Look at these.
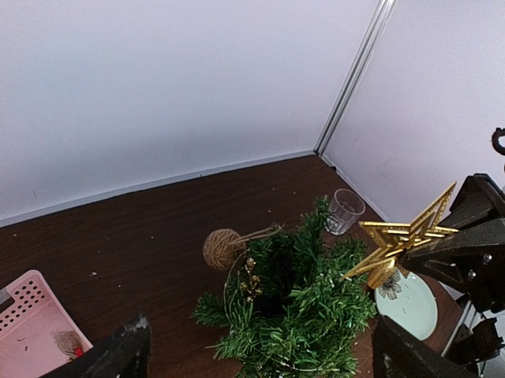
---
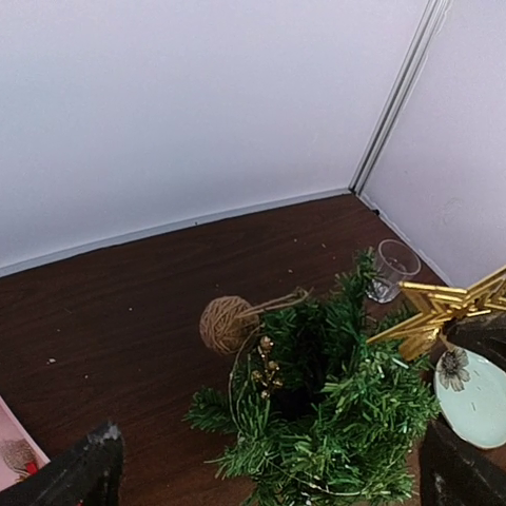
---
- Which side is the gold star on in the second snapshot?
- Right
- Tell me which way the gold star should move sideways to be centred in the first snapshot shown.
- Left
